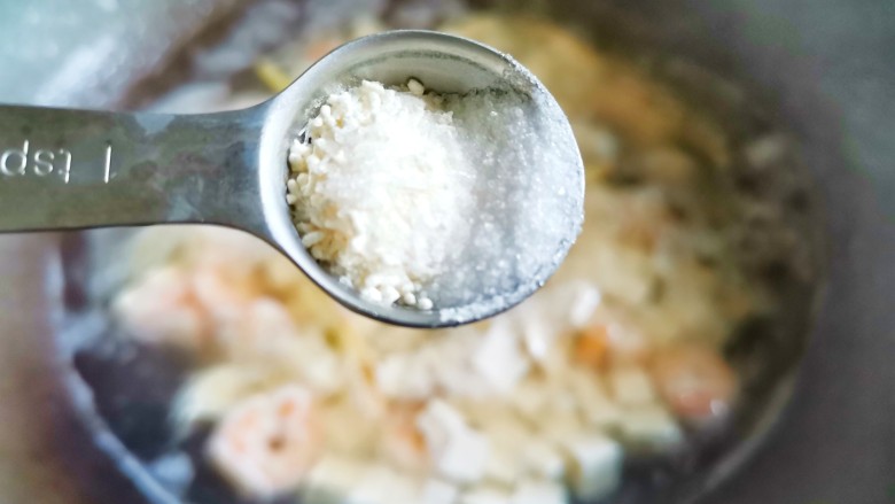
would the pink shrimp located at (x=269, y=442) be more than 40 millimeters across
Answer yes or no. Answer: No.
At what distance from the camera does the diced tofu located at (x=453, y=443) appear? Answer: Around 273 millimeters.
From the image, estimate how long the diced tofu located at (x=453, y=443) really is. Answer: Around 23 millimeters.
